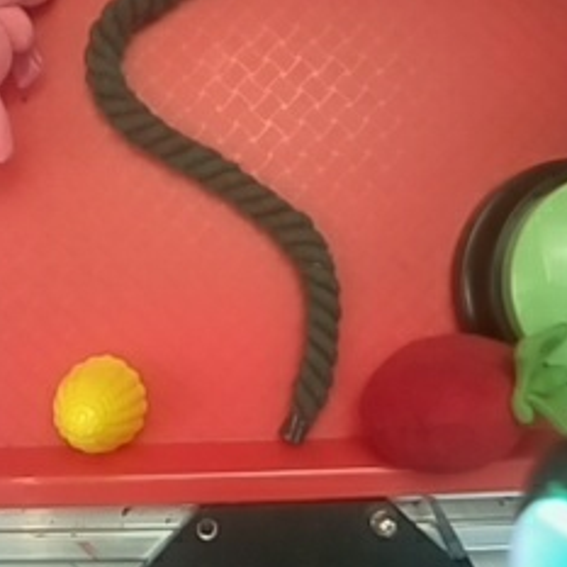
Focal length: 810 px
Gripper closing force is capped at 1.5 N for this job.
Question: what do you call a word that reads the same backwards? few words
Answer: a palindrome

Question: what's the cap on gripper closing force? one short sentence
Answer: The closing force is capped at 1.5 N.

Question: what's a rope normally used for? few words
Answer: tying or pulling things

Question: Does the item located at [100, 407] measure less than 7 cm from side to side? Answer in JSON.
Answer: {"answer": true}

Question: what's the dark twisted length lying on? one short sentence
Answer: It's lying on the red surface.

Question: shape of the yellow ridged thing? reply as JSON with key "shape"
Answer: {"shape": "round"}

